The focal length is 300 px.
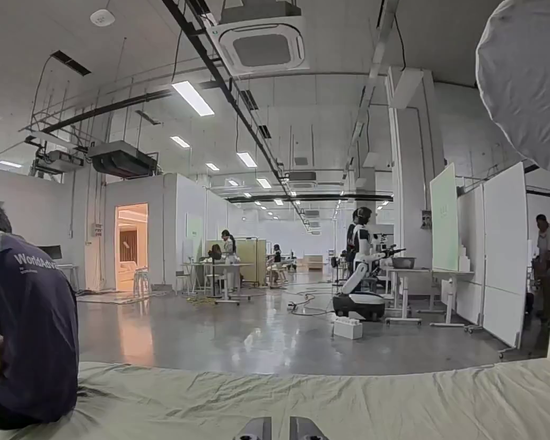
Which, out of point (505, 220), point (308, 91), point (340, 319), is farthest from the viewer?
point (308, 91)

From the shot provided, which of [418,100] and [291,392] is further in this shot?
[418,100]

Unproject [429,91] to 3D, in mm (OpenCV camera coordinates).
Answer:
(3329, -3019, 5912)

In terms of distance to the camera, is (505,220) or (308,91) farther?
(308,91)

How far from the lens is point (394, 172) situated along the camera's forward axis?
6254 millimetres

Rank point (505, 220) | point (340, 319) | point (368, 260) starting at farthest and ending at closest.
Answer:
point (368, 260) > point (340, 319) > point (505, 220)

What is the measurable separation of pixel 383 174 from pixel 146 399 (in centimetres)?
748.8

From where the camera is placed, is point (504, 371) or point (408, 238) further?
point (408, 238)

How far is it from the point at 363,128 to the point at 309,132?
4.532 feet

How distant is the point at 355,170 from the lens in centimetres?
759.0

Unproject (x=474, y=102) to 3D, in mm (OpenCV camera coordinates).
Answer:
(4658, -3078, 6009)

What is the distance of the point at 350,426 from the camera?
56.9 cm

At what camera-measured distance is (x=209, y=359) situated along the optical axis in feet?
7.925

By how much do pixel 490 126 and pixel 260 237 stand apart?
6366mm

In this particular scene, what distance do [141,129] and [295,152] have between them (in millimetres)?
4036

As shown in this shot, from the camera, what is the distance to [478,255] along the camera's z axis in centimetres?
319.7

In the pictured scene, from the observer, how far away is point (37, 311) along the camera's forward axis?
0.562 metres

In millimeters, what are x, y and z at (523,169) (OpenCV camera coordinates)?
(2201, -593, 2138)

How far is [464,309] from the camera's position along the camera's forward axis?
11.481 ft

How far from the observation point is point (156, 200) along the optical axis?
23.382 ft

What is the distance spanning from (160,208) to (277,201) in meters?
2.866

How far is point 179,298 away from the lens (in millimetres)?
5967

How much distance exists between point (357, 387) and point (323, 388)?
0.350ft
